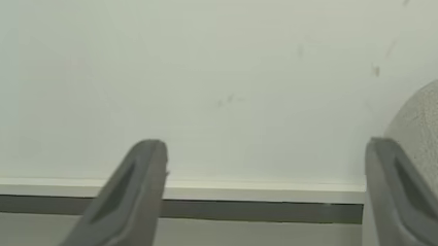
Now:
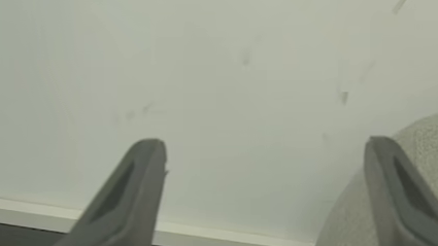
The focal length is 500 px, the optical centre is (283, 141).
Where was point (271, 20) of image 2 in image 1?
[314, 23]
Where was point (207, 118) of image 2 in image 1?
[275, 100]
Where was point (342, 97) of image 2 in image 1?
[373, 71]
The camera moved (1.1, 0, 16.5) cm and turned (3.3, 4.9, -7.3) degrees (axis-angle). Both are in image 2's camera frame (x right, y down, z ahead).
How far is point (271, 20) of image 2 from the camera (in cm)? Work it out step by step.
In image 1: (314, 23)
Lens distortion: small
Without the rotation = (314, 23) rotated by (-3.3, -4.9, 7.3) degrees = (284, 55)
Disparity in y = 55 - 20 = 35 px
Pixels from centre = 55 - 141 = -86 px
Depth = (focal length * move down - pixels from centre * move ahead) / disparity = (500 * 0 - (-86) * 16.5) / 35 = (0 - (-1419)) / 35 = 1419 / 35 = 40.5 cm
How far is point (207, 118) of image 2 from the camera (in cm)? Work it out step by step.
In image 1: (275, 100)
Lens distortion: small
Without the rotation = (275, 100) rotated by (-3.3, -4.9, 7.3) degrees = (236, 125)
Disparity in x = 236 - 207 = 29 px
Pixels from centre = 236 - 283 = -47 px
Depth = (focal length * move right - pixels from centre * move ahead) / disparity = (500 * 1.1 - (-47) * 16.5) / 29 = (550 - (-775.5)) / 29 = 1325.5 / 29 = 45.7 cm
